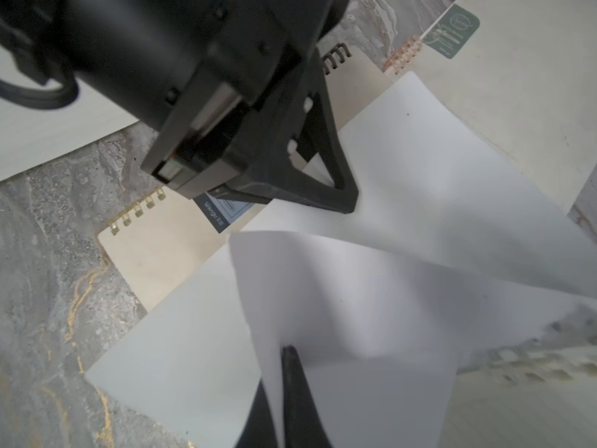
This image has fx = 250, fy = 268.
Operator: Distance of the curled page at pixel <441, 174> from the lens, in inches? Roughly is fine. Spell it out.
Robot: seven inches
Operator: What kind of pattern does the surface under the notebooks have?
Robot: Grey marbling with golden-brown veins
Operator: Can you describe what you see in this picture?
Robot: A black robot gripper is over some spiral-bound notebooks and loose-looking white sheets, one of them curling up close to the camera, on a grey marbled surface.
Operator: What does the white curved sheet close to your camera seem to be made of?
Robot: It seems to be made of paper.
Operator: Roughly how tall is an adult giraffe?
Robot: About 4.5 to 5.5 metres
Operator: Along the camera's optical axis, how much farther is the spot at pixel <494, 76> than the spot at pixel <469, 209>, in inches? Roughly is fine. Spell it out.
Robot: four inches
